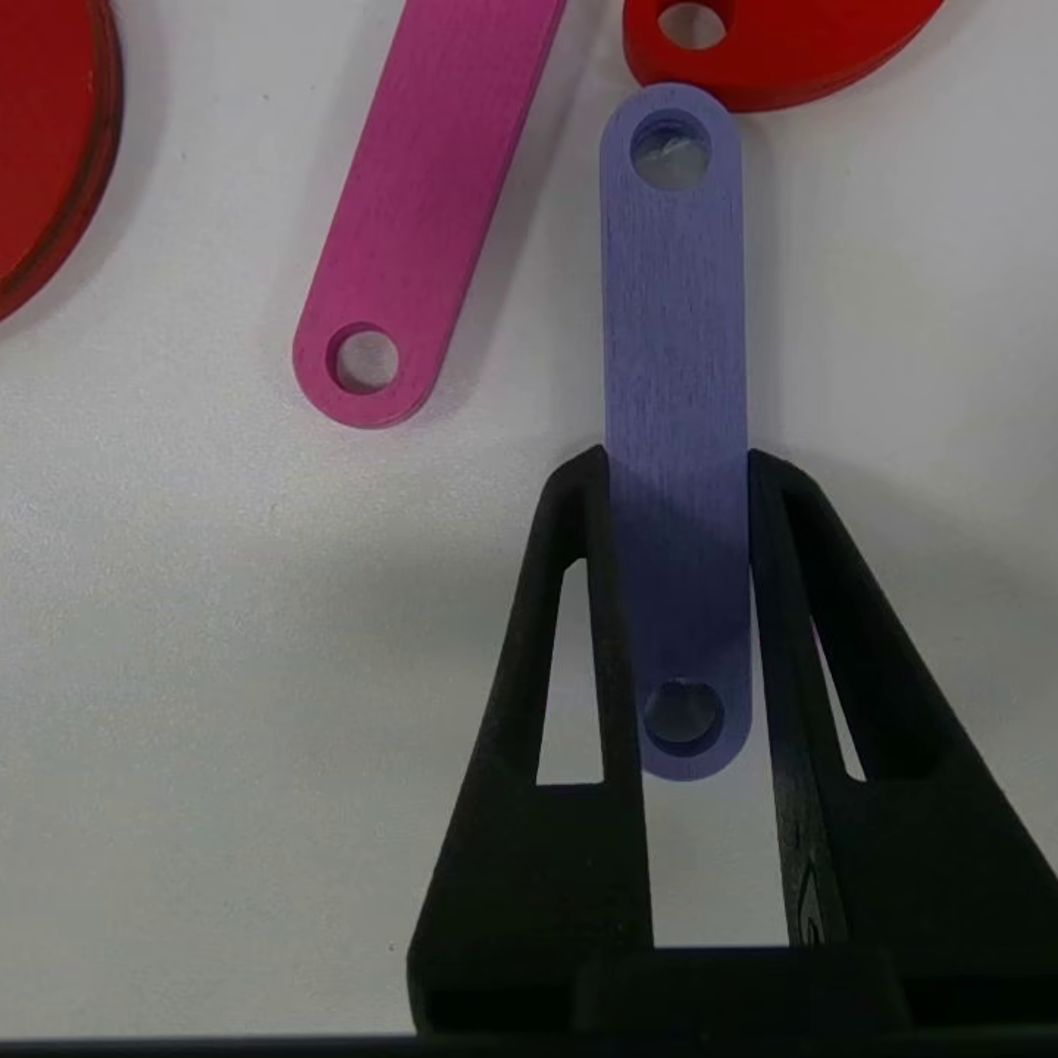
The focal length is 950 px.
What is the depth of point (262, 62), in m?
0.122
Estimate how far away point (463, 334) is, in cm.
12.4
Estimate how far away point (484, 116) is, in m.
0.118
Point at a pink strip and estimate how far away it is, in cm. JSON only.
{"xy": [468, 53], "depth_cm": 11.7}
